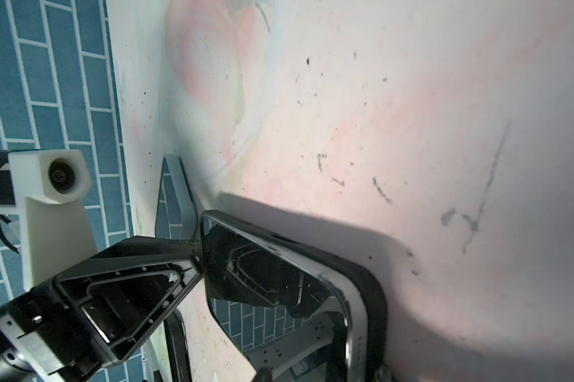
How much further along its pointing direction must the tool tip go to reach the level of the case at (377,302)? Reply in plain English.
The forward distance from the fingertips along the gripper's axis to the case at (377,302) is 0.8 cm.

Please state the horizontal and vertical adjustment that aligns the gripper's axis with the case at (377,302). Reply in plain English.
The alignment correction needed for the case at (377,302) in the gripper frame is 2.0 cm to the right and 2.5 cm up.

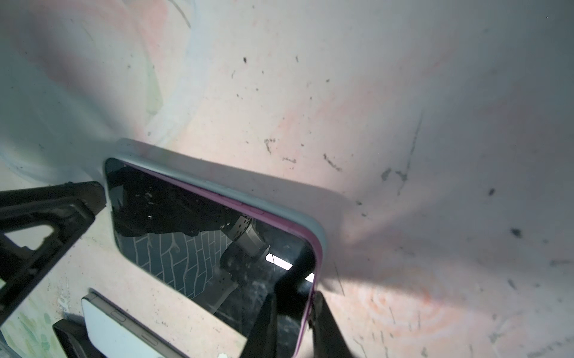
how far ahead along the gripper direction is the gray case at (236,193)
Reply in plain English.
The gripper's remaining advance to be level with the gray case at (236,193) is 3.6 cm.

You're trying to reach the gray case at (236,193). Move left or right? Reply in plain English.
Horizontally, the gray case at (236,193) is offset from the gripper to the left.

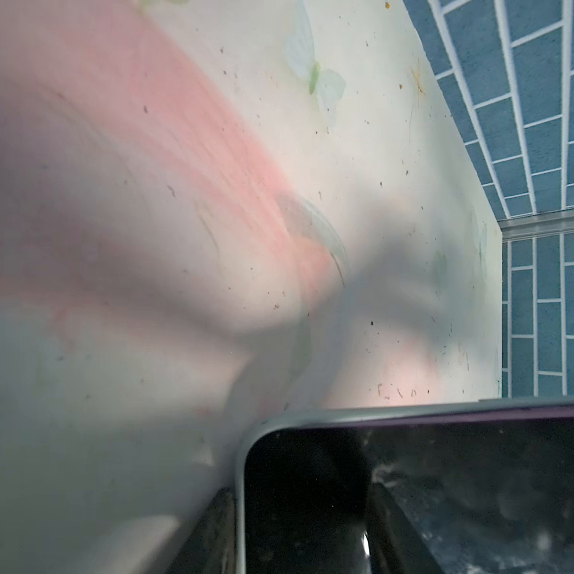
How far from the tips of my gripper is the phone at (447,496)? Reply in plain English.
The phone at (447,496) lies roughly 4.5 cm from the fingertips.

